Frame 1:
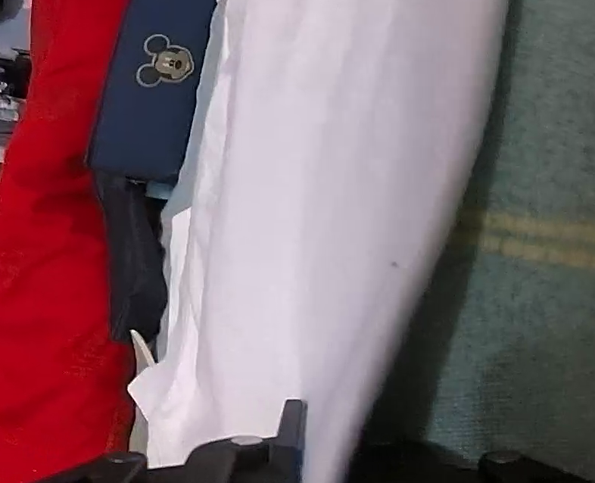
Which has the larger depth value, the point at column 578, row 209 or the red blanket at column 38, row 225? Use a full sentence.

Checking the point at column 578, row 209 against the red blanket at column 38, row 225, the farther from the camera turns out to be the red blanket at column 38, row 225.

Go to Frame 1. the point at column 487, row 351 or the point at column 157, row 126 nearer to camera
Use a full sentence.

Of the point at column 487, row 351 and the point at column 157, row 126, the one in front from the camera's view is the point at column 487, row 351.

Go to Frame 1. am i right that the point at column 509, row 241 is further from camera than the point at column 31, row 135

no

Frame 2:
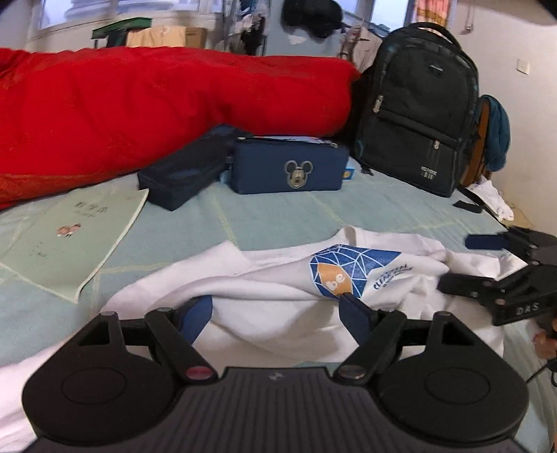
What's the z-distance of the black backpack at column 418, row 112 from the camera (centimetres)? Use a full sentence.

The z-distance from the camera to the black backpack at column 418, row 112 is 48.8cm.

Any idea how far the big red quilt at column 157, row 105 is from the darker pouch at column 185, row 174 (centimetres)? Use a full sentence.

From the big red quilt at column 157, row 105 to the darker pouch at column 185, row 174 it is 15.9cm.

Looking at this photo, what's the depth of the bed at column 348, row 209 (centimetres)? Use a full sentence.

Looking through the camera, the bed at column 348, row 209 is about 39.5cm away.

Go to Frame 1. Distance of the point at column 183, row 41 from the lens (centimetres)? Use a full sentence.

The z-distance from the camera to the point at column 183, row 41 is 45.3cm.

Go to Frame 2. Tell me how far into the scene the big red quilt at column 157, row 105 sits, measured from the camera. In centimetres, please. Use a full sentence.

The big red quilt at column 157, row 105 has a depth from the camera of 37.2cm.

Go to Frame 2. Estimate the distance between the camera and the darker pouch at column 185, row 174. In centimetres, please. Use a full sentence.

From the lens, the darker pouch at column 185, row 174 is about 34.5cm away.

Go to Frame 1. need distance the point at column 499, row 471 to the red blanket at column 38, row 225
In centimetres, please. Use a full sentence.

The segment joining the point at column 499, row 471 and the red blanket at column 38, row 225 has a length of 55.9cm.

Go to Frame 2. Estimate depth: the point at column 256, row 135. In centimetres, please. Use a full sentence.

Looking through the camera, the point at column 256, row 135 is about 50.2cm away.

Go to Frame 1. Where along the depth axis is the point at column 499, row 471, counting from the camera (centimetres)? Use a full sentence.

From the lens, the point at column 499, row 471 is about 8.3cm away.

